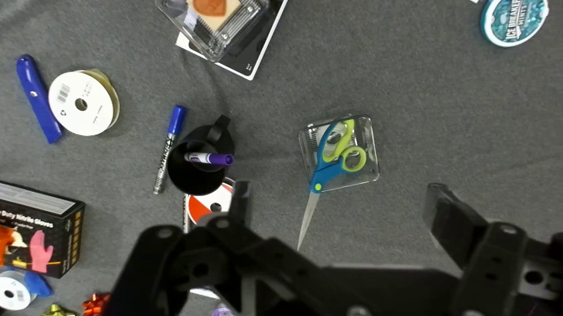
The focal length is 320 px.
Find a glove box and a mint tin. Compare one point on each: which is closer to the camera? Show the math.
Glove box: at (66, 237), depth: about 54.4 cm
Mint tin: at (512, 22), depth: about 44.3 cm
Comparison: 44.3 < 54.4
Closer: mint tin
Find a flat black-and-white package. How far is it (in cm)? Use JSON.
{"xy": [241, 62], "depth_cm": 46.9}
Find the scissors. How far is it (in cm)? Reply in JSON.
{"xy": [319, 183], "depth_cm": 45.8}
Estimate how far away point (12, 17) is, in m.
0.470
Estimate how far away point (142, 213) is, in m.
0.577
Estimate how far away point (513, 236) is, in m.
0.111
